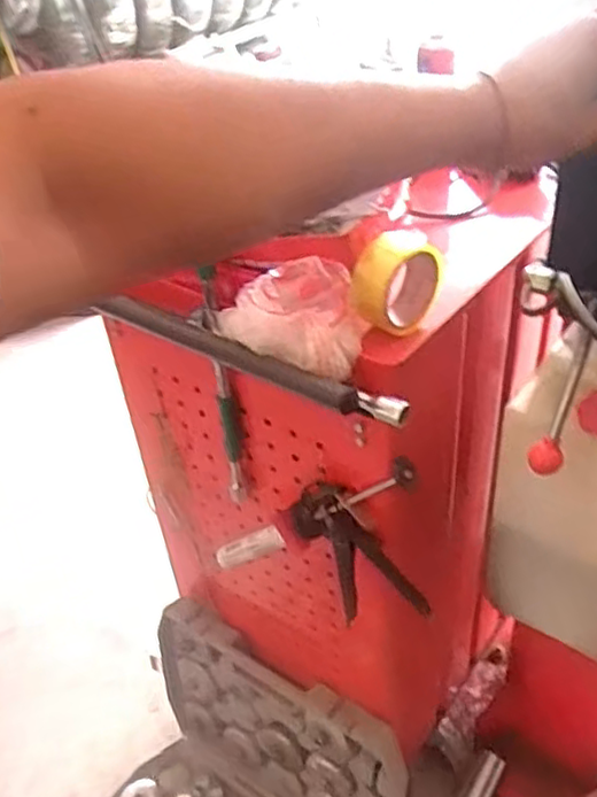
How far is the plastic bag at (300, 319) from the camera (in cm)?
72.5
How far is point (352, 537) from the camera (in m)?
0.84
